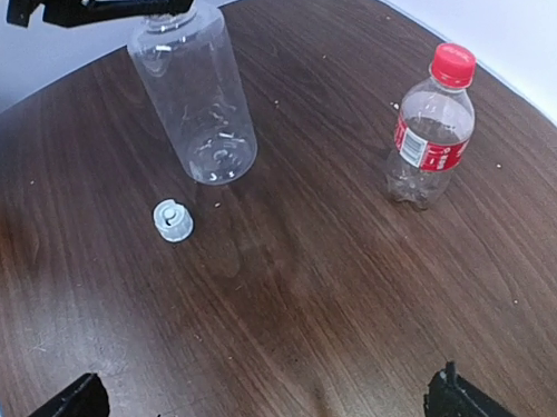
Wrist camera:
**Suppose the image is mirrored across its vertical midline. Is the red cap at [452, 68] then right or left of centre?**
Left.

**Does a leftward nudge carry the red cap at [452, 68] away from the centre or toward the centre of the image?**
Toward the centre.

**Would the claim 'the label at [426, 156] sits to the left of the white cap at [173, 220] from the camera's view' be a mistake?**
Yes.

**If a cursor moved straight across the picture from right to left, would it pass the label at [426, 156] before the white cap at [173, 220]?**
Yes.

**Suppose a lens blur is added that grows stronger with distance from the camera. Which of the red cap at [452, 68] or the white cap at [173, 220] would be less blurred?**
The red cap.

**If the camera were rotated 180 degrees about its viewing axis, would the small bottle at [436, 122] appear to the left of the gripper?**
Yes.

